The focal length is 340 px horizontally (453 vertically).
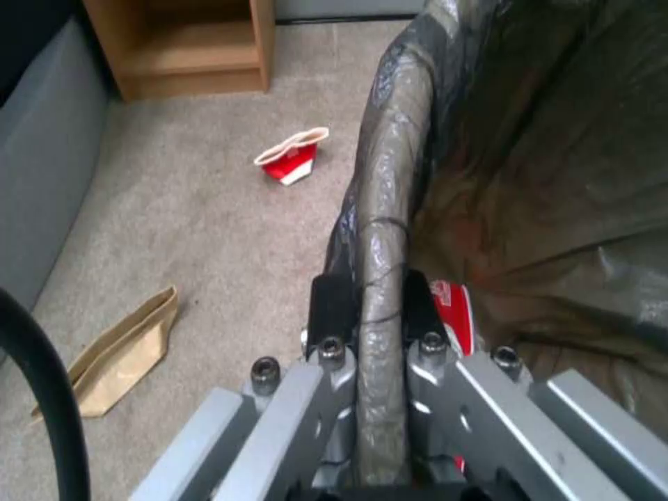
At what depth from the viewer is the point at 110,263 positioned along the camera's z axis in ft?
2.057

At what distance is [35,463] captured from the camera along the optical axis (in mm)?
457

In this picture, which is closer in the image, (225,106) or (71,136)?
(71,136)

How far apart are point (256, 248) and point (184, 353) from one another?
187 mm

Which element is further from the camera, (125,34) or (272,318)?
(125,34)

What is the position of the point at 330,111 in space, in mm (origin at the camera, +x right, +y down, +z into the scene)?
(-7, -275, 869)

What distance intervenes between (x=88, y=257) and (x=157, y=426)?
0.314m

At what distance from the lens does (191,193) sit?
0.723 m

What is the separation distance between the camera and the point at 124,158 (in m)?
0.773

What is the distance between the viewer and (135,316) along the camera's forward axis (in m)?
0.547

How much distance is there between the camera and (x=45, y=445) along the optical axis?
0.468 metres

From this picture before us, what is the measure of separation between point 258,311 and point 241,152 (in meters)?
0.350

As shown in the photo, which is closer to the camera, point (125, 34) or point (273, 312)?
point (273, 312)

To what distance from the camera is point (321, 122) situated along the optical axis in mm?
853

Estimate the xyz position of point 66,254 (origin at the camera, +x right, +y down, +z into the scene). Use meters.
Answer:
(-0.498, -0.002, 0.631)

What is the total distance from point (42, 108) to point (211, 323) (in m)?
0.414

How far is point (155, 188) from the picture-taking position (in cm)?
72.6

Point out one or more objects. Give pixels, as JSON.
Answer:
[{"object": "trash bin", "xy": [383, 209]}]
